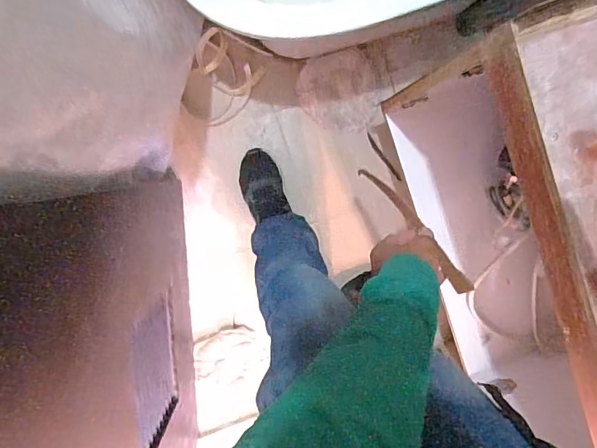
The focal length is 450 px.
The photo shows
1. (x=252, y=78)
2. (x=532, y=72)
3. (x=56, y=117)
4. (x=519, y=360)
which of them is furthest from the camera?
(x=252, y=78)

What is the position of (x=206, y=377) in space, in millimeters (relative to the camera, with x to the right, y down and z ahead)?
(-249, 413, 1217)

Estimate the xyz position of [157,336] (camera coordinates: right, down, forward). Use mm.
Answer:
(-288, 229, 921)

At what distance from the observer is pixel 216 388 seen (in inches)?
47.54

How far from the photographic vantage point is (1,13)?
15.23 inches

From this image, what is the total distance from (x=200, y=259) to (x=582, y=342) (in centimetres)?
90.0

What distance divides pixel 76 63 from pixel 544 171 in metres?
0.506

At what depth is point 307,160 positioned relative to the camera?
1165 mm

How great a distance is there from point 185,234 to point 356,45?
0.629 meters

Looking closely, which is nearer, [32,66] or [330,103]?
[32,66]

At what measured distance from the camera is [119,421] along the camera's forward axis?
74.7 cm

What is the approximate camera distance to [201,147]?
43.68 inches

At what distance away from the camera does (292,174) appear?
1.175m

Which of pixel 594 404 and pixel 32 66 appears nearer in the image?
pixel 32 66

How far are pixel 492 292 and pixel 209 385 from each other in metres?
0.761

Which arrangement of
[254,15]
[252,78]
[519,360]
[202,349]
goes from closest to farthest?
[254,15]
[519,360]
[252,78]
[202,349]

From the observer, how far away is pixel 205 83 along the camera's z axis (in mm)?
1057

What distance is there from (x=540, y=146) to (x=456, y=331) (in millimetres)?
687

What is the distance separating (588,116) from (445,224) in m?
0.575

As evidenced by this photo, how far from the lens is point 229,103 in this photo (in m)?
1.093

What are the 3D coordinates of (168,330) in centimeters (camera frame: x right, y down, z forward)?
(-28.5, 23.3, 99.2)

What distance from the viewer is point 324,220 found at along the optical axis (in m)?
1.195

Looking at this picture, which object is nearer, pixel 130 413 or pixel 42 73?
pixel 42 73
